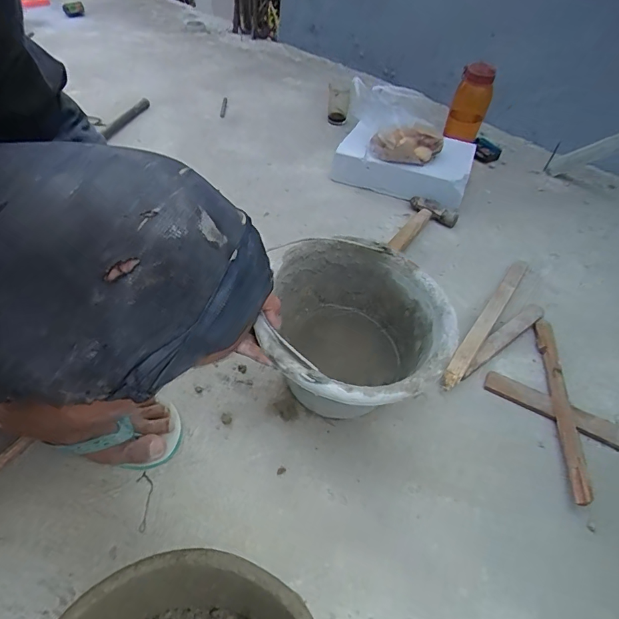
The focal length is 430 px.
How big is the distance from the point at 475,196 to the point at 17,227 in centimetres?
105.8

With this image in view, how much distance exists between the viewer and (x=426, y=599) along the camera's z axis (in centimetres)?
47.8

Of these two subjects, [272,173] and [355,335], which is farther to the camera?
[272,173]

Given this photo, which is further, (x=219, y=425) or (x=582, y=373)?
(x=582, y=373)

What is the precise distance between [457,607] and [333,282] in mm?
440

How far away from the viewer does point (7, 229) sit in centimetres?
21.8

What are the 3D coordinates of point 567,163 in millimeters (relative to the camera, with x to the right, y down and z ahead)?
(667, -379, 1109)

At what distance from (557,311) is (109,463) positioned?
0.770m

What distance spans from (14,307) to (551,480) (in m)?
0.639

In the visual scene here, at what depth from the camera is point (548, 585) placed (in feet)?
1.625

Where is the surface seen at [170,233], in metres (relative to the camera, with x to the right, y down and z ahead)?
(-0.069, -0.038, 0.214)

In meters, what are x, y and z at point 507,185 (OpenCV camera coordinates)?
(0.512, -0.319, 1.106)

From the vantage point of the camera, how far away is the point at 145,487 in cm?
54.1

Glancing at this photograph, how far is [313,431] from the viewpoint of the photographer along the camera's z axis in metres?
0.603

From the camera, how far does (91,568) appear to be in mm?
479

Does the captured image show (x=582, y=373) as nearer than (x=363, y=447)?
No

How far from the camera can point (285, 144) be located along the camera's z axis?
3.901ft

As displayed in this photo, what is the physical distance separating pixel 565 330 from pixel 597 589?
40.3cm

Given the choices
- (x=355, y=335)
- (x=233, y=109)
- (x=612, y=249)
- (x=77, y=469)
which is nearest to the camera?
(x=77, y=469)

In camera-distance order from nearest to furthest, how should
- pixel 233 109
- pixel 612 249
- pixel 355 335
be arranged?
pixel 355 335
pixel 612 249
pixel 233 109

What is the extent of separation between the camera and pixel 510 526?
53.1 centimetres

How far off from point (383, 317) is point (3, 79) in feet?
1.698

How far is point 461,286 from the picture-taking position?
81.4 cm
